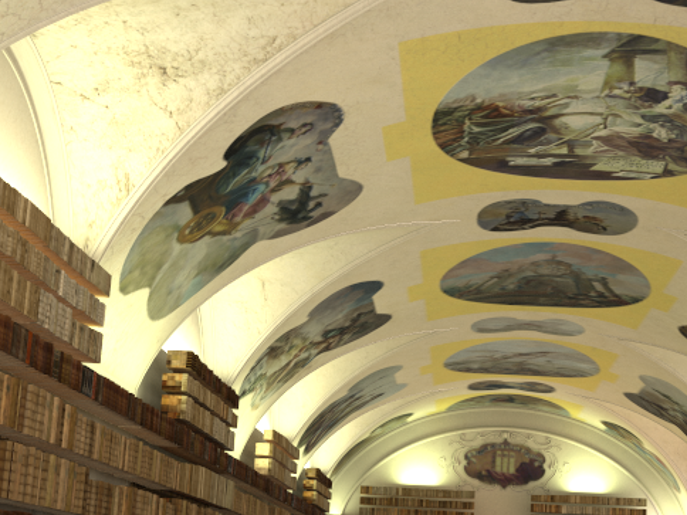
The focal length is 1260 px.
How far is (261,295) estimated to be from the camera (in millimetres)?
20246

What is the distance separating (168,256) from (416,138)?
3308 mm

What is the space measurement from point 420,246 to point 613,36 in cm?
751

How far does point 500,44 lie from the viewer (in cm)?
1316

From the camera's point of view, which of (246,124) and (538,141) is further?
(538,141)

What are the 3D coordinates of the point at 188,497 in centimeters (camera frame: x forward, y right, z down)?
(1761, -217, 336)

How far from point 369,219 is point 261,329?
140 inches

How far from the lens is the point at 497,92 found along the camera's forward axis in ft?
47.2

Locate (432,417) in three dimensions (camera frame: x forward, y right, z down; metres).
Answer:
(37.94, 2.69, 4.87)

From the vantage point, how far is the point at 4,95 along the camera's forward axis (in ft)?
38.9

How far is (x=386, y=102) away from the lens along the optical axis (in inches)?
558

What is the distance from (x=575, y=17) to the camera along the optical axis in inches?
496

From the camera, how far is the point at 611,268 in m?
21.4

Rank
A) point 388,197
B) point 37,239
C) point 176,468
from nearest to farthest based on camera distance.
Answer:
point 37,239
point 176,468
point 388,197

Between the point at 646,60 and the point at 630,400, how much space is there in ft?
64.1

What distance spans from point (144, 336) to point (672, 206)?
756cm

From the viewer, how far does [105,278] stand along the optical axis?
1279 cm

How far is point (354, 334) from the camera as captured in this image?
24173 millimetres

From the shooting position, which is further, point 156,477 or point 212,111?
point 156,477

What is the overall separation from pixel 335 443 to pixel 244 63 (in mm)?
24479

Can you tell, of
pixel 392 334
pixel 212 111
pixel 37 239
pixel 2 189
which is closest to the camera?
pixel 2 189

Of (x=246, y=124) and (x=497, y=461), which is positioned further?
(x=497, y=461)

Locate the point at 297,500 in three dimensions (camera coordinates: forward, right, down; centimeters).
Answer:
(2819, -104, 547)
